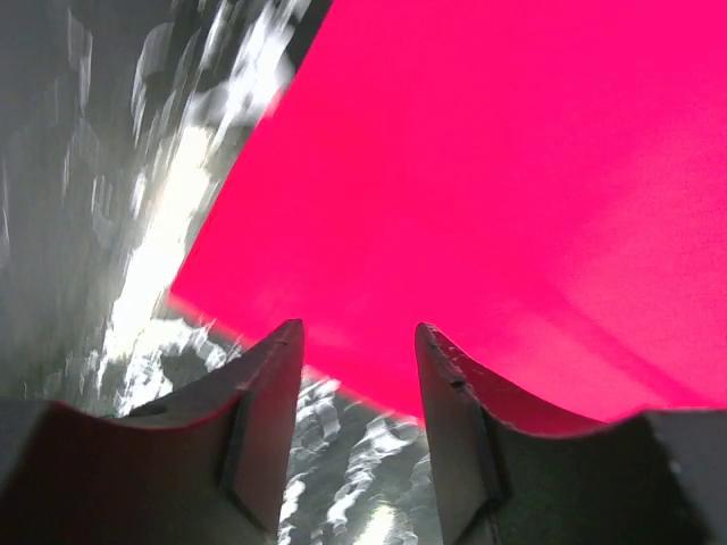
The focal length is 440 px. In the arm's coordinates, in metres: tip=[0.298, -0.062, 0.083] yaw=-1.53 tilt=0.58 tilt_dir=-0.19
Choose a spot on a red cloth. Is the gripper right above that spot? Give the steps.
Red cloth: pixel (498, 173)
Going straight down, the gripper lands at: (336, 266)
Gap right in the image ≈ 0.082 m
Gap up in the image ≈ 0.048 m
Image right, in the arm's axes = (cos(yaw), sin(yaw)) = (cos(-1.53), sin(-1.53)) = (0.041, -0.999)
Image up, in the arm's axes = (-sin(yaw), cos(yaw)) = (0.999, 0.041)
Move = gap right × image right + gap up × image up = 0.082 × (0.041, -0.999) + 0.048 × (0.999, 0.041) = (0.051, -0.080) m
New position = tip + move = (0.298, -0.062) + (0.051, -0.080) = (0.349, -0.142) m
Length of the move = √(0.051² + (-0.080)²) = 0.095 m
Lined up (within 0.02 m)? 0.095 ≥ 0.02, so no
